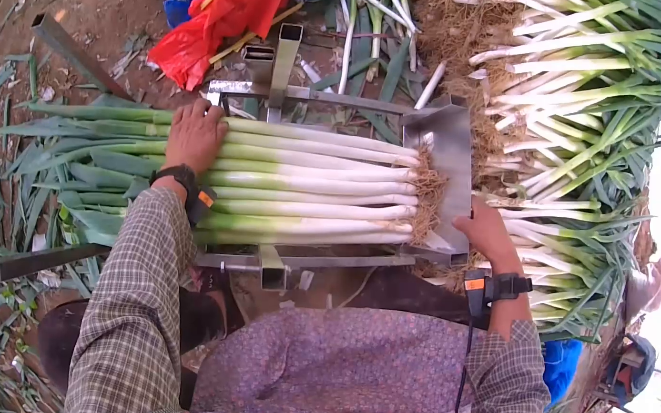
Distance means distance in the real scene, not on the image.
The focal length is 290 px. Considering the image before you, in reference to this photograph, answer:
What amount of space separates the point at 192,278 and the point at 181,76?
0.518 metres

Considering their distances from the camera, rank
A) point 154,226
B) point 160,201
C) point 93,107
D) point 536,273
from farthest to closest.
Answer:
point 536,273 > point 93,107 > point 160,201 > point 154,226

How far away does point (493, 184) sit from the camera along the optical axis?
707 millimetres

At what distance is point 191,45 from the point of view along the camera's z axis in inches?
24.12

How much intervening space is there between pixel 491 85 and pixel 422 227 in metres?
0.343

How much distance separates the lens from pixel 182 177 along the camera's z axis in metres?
0.370

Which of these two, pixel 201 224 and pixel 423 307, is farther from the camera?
pixel 423 307

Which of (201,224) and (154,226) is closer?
(154,226)

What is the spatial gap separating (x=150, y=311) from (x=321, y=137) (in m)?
0.405

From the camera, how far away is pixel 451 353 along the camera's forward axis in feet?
1.231

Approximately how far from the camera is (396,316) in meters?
0.429

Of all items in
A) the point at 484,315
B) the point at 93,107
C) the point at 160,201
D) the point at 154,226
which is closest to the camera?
the point at 154,226

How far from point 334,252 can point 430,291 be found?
0.266m

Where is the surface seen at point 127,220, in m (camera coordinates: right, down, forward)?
(-0.219, 0.016, 0.262)

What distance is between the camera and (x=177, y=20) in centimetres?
62.1

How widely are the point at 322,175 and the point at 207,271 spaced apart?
0.356m

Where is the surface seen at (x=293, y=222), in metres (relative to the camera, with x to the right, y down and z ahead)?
(-0.063, 0.028, 0.497)

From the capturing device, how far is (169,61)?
606mm

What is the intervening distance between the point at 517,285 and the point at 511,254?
0.054 meters

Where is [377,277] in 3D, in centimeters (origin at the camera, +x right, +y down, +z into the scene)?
(11.7, 17.9, 71.8)

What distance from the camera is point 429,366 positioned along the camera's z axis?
38.3 cm

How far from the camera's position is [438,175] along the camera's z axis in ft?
1.743
